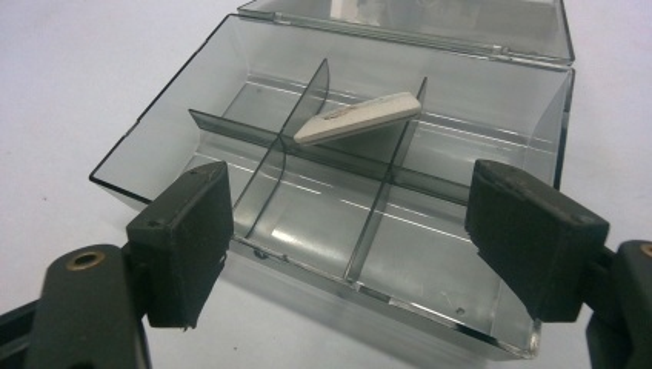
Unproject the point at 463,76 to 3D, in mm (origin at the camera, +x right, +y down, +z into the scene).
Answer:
(70, -55, 168)

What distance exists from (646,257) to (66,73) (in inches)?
13.82

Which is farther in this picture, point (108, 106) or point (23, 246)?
point (108, 106)

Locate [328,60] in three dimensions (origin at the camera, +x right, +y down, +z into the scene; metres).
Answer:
(0.002, -0.073, 0.197)

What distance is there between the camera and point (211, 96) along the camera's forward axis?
201 mm

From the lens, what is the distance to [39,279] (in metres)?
0.17

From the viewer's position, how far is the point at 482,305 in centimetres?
14.0

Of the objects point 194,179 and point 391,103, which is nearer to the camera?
point 194,179

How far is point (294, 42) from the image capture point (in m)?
0.20

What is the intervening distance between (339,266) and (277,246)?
0.105 ft

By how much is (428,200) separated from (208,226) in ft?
0.37

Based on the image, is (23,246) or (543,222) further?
(23,246)

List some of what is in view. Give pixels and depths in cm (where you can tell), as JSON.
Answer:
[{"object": "dividers", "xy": [303, 116], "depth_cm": 18.5}, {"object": "open clear box", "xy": [339, 191]}]

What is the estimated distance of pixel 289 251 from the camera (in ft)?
0.54

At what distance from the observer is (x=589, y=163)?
16.7 centimetres

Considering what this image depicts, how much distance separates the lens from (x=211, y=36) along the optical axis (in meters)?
0.19

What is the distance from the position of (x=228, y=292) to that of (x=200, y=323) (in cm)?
1.8

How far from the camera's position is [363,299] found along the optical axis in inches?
4.58
